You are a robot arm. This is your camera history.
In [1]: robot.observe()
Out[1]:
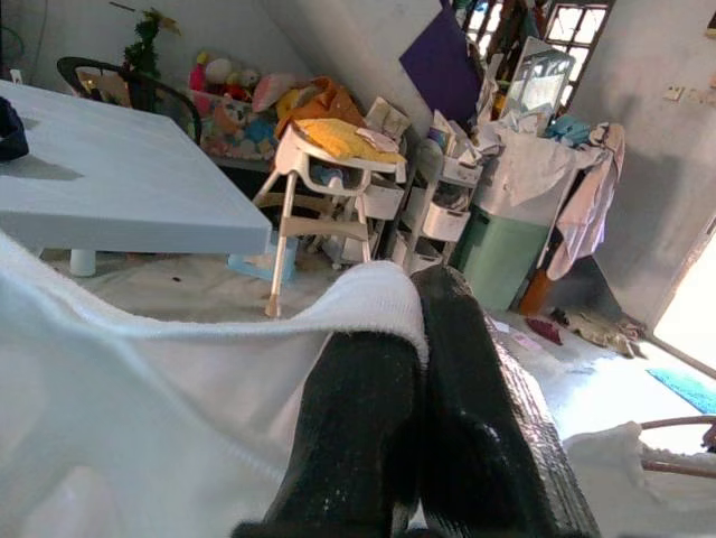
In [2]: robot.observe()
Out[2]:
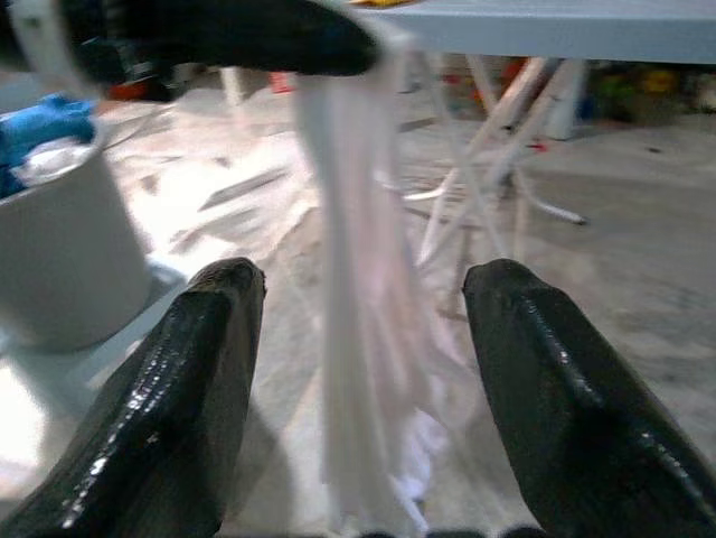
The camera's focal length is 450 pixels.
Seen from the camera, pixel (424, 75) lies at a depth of 74.8 cm.
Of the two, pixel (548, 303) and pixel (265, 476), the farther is pixel (265, 476).
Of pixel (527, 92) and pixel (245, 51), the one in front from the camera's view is pixel (245, 51).
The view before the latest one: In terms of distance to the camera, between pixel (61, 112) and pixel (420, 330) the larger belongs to pixel (61, 112).
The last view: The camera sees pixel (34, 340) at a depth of 83.3 cm.
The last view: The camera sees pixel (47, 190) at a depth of 63.4 cm.
